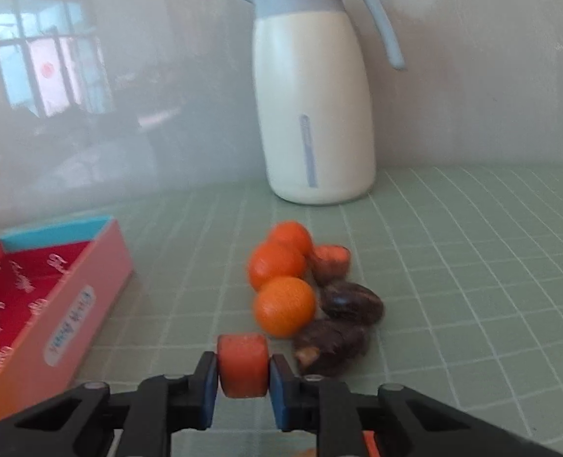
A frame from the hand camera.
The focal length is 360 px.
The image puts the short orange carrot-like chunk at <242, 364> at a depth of 0.116 m.
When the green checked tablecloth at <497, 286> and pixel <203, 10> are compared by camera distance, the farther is pixel <203, 10>.
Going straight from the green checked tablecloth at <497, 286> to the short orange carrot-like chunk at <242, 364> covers 0.217 m.
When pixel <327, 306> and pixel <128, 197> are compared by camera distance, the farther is pixel <128, 197>.
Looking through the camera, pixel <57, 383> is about 0.184 m away.
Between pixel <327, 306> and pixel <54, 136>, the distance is 0.510 m.
